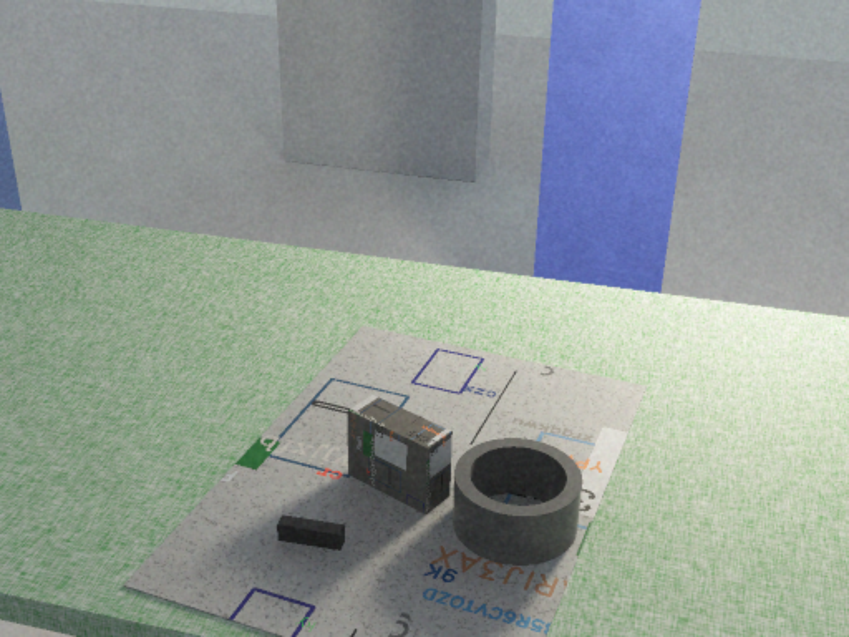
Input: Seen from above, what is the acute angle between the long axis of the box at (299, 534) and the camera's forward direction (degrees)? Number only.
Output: 78
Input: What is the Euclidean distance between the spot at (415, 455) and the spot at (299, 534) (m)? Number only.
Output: 0.11
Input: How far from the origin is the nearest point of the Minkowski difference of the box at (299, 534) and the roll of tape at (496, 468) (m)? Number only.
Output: 0.09
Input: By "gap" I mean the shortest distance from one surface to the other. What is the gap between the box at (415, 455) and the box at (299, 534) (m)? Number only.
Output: 0.06
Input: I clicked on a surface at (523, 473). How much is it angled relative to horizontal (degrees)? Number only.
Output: 90
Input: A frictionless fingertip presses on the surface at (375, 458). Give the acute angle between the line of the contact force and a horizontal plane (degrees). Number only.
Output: 0
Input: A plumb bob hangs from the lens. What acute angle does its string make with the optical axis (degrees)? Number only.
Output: 61
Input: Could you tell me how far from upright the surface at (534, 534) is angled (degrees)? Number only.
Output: 0
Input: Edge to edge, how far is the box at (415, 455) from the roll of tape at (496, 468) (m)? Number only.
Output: 0.01
